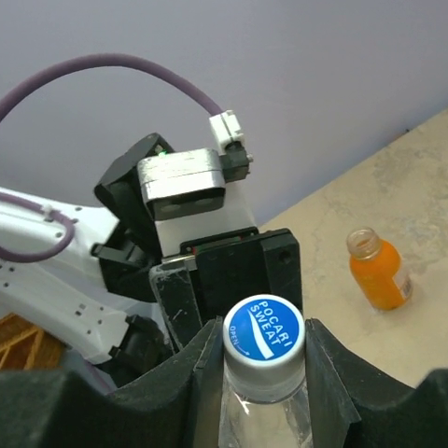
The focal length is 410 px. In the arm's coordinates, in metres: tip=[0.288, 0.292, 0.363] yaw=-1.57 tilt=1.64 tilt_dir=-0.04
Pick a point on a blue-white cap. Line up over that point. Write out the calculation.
Blue-white cap: at (262, 324)
Where the gripper would land: (264, 328)
Gap right in the picture ≈ 0.004 m
Gap up in the picture ≈ -0.006 m
Picture right, in the arm's axes = (cos(yaw), sin(yaw)) = (cos(-1.57), sin(-1.57)) = (0.001, -1.000)
Picture up, in the arm's axes = (-sin(yaw), cos(yaw)) = (1.000, 0.001)
Move = gap right · picture right + gap up · picture up = 0.004 · (0.001, -1.000) + (-0.006) · (1.000, 0.001) = (-0.006, -0.004) m
Goal = tip + move = (0.288, 0.292) + (-0.006, -0.004) = (0.282, 0.288) m
Distance to move = √((-0.006)² + (-0.004)²) = 0.007 m
Already lined up (within 0.02 m)? 0.007 < 0.02, so yes
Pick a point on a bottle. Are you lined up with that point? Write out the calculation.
Bottle: at (378, 268)
Where the gripper would land: (264, 328)
Gap right in the picture ≈ 0.013 m
Gap up in the picture ≈ 0.264 m
Picture right, in the arm's axes = (cos(yaw), sin(yaw)) = (cos(-1.57), sin(-1.57)) = (0.001, -1.000)
Picture up, in the arm's axes = (-sin(yaw), cos(yaw)) = (1.000, 0.001)
Move = gap right · picture right + gap up · picture up = 0.013 · (0.001, -1.000) + 0.264 · (1.000, 0.001) = (0.264, -0.013) m
Goal = tip + move = (0.288, 0.292) + (0.264, -0.013) = (0.552, 0.279) m
Distance to move = √(0.264² + (-0.013)²) = 0.264 m
Lined up (within 0.02 m)? 0.264 ≥ 0.02, so no
